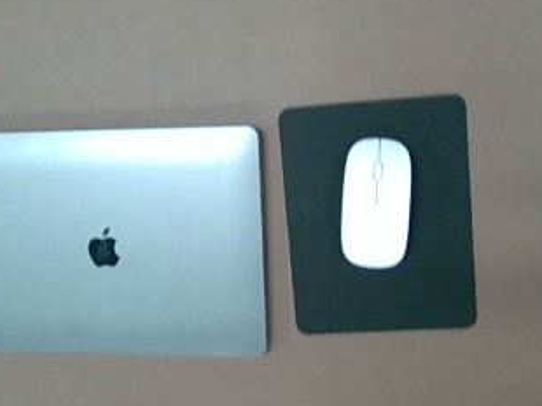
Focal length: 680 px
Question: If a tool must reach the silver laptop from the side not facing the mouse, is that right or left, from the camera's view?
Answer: left

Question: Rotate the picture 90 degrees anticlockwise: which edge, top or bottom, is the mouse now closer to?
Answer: top

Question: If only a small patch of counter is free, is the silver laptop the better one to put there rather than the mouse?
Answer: no

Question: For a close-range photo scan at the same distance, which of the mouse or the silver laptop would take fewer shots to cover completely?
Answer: the mouse

